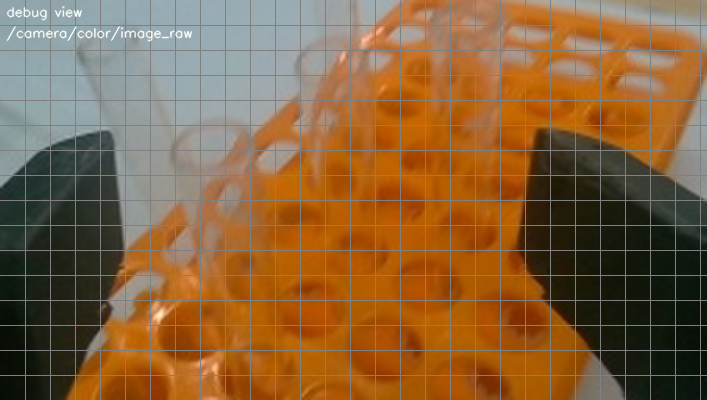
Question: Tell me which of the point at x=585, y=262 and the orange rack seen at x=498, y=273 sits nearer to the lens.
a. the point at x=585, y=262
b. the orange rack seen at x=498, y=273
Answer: a. the point at x=585, y=262

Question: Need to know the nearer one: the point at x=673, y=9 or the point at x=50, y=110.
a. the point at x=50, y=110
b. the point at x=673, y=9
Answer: a. the point at x=50, y=110

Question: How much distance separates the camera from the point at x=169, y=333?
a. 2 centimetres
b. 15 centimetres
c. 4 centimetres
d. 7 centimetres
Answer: b. 15 centimetres

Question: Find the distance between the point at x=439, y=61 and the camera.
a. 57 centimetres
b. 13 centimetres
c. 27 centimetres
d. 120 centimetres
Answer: b. 13 centimetres

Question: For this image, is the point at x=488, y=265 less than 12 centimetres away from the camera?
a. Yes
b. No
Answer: b. No

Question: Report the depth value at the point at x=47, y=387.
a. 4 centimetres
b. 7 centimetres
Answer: b. 7 centimetres

